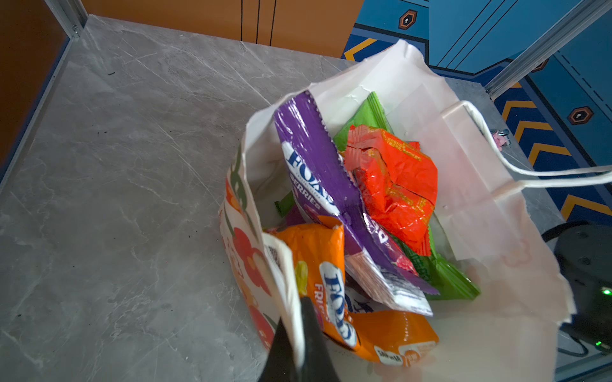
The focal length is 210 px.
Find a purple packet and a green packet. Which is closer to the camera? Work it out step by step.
Purple packet: at (326, 193), depth ≈ 10.8 cm
Green packet: at (370, 116), depth ≈ 20.1 cm
Depths: 10.8 < 20.1
Answer: purple packet
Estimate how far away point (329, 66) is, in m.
0.572
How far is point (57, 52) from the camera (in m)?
0.421
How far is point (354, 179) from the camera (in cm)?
13.7
